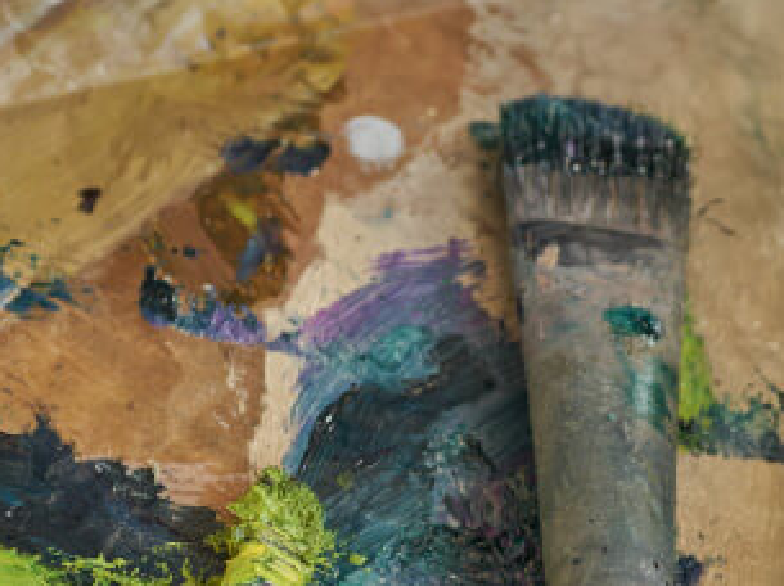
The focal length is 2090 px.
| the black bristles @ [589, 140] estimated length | 34 mm. |
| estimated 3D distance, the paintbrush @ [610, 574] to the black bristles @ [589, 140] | 89 mm. |
